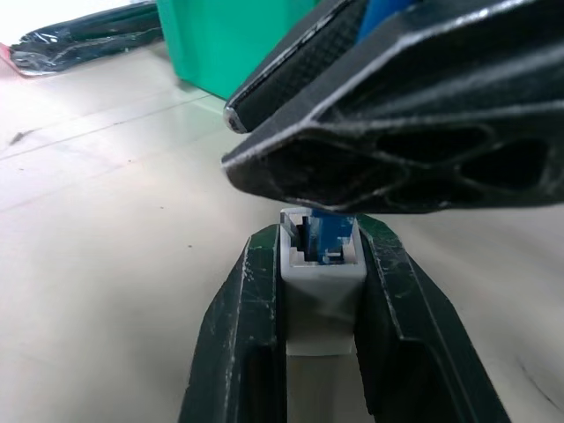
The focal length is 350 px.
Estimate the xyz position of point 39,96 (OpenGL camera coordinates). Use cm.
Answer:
(-14.3, 6.9, -20.2)

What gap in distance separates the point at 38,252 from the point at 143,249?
0.117 ft

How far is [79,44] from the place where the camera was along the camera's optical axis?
0.224m

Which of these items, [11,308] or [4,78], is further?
[4,78]

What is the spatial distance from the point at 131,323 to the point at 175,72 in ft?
0.550

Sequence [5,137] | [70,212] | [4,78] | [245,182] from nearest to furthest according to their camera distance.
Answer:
[245,182], [70,212], [5,137], [4,78]

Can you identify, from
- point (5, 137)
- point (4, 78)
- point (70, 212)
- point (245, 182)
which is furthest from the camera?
point (4, 78)

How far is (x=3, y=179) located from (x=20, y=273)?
0.061 metres

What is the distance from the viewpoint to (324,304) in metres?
0.073

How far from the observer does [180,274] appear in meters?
0.107

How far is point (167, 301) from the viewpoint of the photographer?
0.100m

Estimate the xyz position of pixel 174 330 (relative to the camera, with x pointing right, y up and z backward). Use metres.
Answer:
(-0.029, -0.032, -0.093)

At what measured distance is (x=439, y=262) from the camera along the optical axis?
0.355 ft

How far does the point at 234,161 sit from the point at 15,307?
0.288 ft

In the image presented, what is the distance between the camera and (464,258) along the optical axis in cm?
10.9

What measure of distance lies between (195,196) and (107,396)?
73 mm

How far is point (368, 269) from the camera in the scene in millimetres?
69

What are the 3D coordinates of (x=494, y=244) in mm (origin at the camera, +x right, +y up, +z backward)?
(70, -11, -114)

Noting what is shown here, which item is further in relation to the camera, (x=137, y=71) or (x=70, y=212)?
(x=137, y=71)

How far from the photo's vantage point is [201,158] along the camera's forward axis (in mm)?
155

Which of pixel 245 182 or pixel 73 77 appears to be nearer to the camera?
pixel 245 182

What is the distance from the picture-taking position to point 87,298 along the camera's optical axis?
0.102 meters

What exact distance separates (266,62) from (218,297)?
4.7 cm
